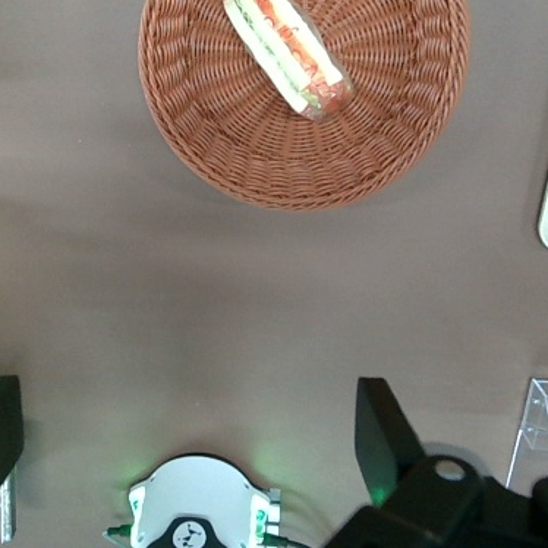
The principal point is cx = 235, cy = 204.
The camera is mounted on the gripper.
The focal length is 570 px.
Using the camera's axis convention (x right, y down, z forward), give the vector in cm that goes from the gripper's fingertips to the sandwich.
(5.5, -18.2, 29.8)
